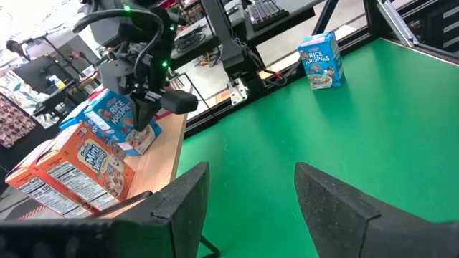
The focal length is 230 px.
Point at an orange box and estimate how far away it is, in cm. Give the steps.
Location: (79, 161)
Edges: (51, 142), (128, 190)
Span in the image = √((128 − 51)² + (190 − 142)²) = 91 px
Real span ≈ 12.7 cm
Depth = focal length × real span ÷ span in the image = 230 × 12.7 ÷ 91 = 32.1 cm
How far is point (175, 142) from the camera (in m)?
0.419
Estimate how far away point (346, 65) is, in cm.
59.6
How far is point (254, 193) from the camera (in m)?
0.440
